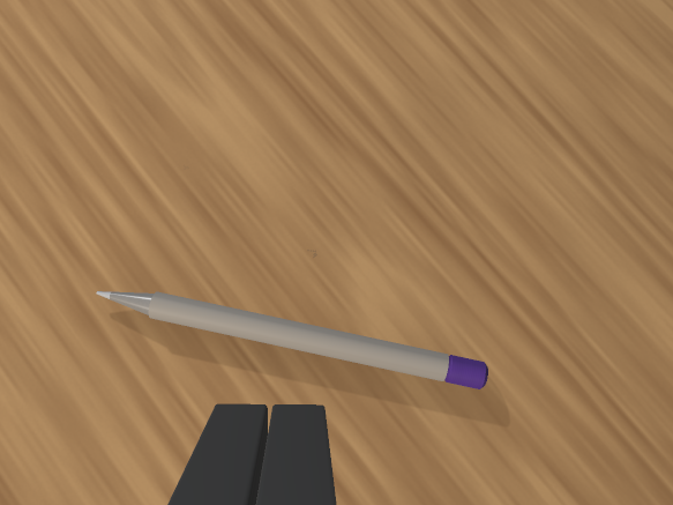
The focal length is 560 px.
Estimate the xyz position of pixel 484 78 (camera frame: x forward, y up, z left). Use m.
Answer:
(0.183, 0.057, -0.048)

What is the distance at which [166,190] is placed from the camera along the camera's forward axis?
174mm

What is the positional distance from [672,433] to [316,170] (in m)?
0.130

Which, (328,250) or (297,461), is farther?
(328,250)

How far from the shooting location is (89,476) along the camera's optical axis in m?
0.159

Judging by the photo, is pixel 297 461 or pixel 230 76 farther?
pixel 230 76

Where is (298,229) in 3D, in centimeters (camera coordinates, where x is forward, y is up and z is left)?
(17.3, 0.7, 1.2)

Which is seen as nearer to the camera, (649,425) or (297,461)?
(297,461)

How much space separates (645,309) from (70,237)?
0.176 metres

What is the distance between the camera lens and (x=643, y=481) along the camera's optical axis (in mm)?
161

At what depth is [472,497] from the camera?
0.159m

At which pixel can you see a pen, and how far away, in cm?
(306,338), 15.9 cm

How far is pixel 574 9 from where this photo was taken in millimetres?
188

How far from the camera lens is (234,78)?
7.16 inches

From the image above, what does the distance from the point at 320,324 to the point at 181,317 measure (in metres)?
0.040

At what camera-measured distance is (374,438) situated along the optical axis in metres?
0.162

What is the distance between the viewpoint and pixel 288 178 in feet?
0.577
